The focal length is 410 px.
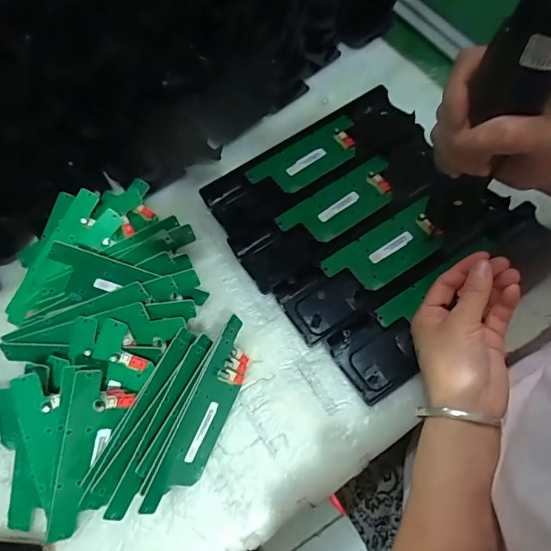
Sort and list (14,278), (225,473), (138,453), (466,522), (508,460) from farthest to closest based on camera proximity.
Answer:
(14,278) → (225,473) → (138,453) → (466,522) → (508,460)

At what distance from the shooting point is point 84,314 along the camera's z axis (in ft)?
1.14

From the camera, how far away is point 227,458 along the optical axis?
350 millimetres

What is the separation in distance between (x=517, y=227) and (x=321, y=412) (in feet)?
0.87

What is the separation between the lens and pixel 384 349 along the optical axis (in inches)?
14.59

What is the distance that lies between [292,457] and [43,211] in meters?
0.37

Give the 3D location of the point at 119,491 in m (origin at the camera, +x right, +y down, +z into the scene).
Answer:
(-0.116, 0.161, 0.306)

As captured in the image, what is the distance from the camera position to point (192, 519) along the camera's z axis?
33.3 centimetres

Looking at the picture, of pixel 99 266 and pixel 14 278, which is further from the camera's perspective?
pixel 14 278

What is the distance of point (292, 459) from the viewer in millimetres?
342

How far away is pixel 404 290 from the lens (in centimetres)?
38.8

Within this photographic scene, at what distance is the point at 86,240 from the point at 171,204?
10.1 centimetres

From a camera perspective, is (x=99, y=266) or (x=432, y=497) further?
(x=99, y=266)

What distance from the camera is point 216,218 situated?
43.8cm

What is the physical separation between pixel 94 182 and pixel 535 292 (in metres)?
0.46

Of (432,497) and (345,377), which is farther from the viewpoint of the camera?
(345,377)

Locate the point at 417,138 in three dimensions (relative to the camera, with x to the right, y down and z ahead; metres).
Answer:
(0.160, -0.154, 0.461)

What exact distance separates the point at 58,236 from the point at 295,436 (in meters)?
0.29

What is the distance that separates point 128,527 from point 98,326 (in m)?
0.17

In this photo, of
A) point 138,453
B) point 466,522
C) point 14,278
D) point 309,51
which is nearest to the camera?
point 466,522

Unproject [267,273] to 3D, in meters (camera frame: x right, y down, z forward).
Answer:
(-0.008, -0.001, 0.405)

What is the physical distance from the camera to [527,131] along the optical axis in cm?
23.3

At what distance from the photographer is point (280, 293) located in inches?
15.64
